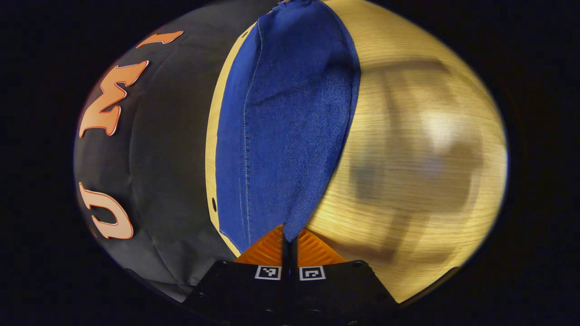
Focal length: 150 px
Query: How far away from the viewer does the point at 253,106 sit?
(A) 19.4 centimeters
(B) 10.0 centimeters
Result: (A)
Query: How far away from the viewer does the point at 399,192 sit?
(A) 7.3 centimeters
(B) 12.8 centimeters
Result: (A)
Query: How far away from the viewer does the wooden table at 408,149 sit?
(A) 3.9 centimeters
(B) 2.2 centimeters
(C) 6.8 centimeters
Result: (C)
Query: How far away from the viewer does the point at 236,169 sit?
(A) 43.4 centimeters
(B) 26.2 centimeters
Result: (B)
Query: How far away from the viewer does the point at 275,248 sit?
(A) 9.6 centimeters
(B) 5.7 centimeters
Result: (A)
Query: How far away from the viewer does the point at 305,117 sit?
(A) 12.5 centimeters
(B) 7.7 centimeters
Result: (A)
